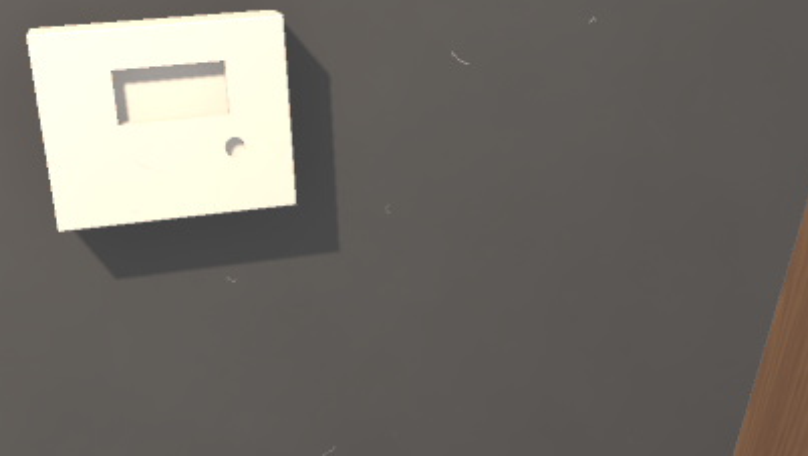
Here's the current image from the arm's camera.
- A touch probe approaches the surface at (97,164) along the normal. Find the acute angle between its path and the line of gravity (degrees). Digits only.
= 0
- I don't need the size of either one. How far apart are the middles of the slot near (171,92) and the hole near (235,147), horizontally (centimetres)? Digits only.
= 3
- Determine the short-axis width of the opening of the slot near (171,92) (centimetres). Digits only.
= 2
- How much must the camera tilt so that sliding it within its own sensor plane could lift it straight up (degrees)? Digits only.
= 66
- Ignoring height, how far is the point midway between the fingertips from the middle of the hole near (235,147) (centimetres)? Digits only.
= 2
